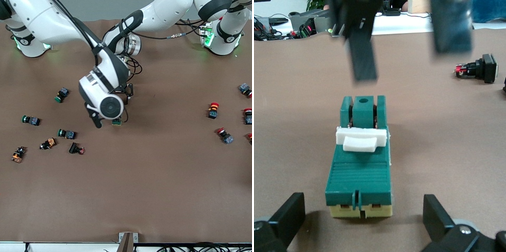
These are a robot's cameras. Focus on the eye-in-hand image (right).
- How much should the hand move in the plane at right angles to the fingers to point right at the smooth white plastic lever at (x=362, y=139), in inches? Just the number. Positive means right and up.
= [-0.1, +2.1]
